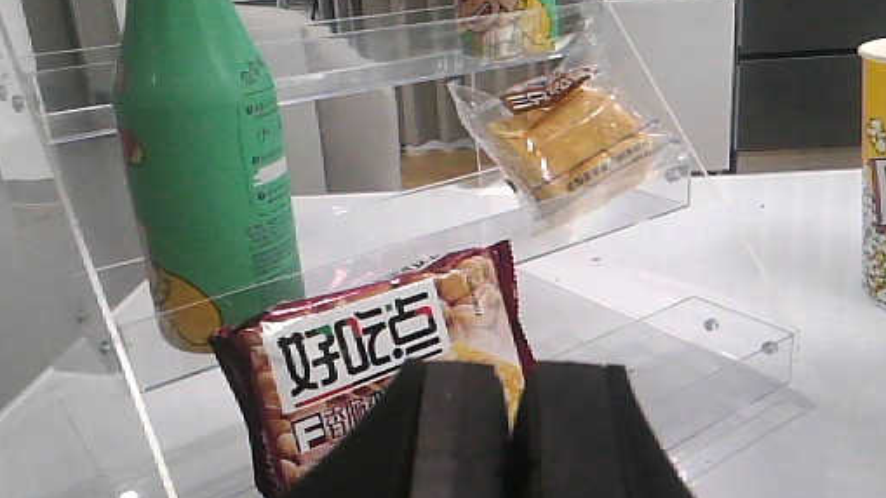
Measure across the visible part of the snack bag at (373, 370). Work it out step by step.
Actual size ≈ 13.4 cm
Edges: (242, 412), (520, 324)
Size in the image = sqrt((520 - 242)^2 + (412 - 324)^2) = 292 px
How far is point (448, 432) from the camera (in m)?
0.10
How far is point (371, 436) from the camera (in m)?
0.10
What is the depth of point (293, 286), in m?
0.38
